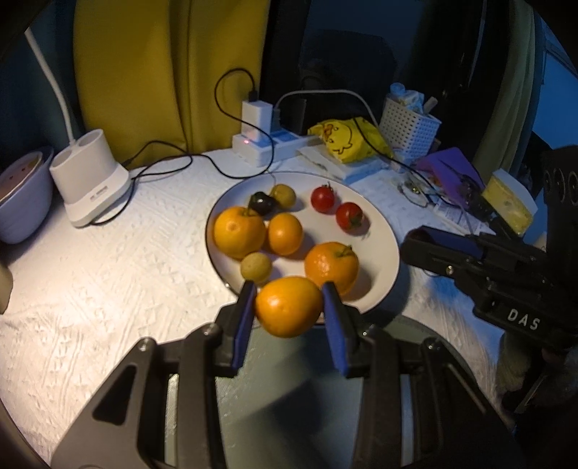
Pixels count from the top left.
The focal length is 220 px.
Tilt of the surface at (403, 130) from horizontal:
88°
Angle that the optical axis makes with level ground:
47°
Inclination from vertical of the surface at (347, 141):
31°
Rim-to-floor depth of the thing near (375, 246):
24 millimeters
